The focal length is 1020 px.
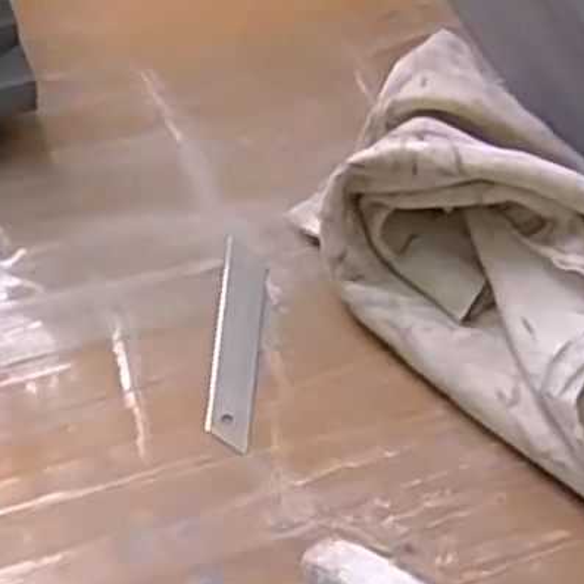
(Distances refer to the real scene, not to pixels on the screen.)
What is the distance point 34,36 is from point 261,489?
0.28 meters

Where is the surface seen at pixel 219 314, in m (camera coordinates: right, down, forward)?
(-0.031, 0.010, 0.442)

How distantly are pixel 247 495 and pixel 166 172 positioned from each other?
170mm

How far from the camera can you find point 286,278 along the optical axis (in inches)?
17.94

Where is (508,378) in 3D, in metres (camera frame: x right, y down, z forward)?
(0.088, 0.036, 0.426)

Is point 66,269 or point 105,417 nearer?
point 105,417

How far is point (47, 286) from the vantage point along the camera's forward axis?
44.0 cm

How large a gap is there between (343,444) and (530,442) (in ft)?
0.24

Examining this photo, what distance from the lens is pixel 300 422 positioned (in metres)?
0.41

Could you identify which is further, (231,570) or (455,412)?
(455,412)

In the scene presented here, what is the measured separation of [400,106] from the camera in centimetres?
48.5

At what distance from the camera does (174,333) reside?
43.4 centimetres

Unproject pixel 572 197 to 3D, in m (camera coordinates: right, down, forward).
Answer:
(0.108, -0.035, 0.416)

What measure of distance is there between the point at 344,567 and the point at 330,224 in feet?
0.55

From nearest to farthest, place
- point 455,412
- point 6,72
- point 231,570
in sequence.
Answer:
1. point 231,570
2. point 455,412
3. point 6,72

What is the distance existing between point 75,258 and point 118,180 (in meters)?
0.05

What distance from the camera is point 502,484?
40.9 cm

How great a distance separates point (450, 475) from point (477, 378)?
4.3 centimetres

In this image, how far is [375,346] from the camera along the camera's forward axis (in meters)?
0.44

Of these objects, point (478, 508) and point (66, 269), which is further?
point (66, 269)

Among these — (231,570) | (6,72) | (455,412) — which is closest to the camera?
(231,570)

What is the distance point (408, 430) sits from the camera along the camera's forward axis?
0.42m

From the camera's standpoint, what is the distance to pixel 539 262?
0.44 metres
